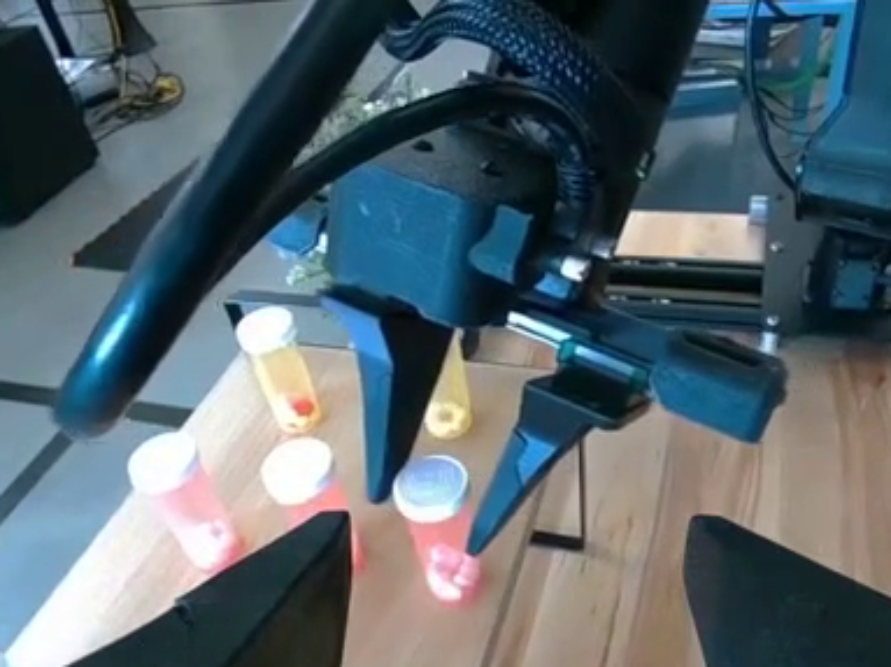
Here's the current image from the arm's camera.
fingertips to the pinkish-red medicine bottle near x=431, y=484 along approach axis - 6.3 in
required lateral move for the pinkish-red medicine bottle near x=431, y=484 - left
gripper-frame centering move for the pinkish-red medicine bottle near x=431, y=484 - 0.9 in to the left; 2.5 in down
